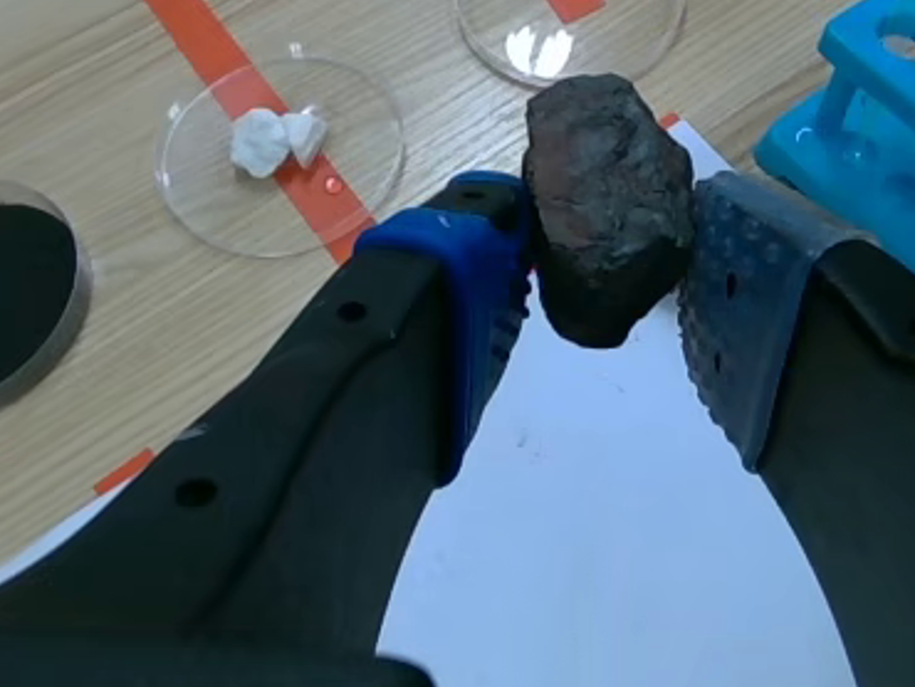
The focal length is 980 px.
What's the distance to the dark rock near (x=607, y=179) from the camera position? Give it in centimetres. ~14.2 centimetres.
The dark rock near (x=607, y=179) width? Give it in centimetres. ~2.3 centimetres.
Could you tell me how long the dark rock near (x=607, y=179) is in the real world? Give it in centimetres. ~3.9 centimetres.
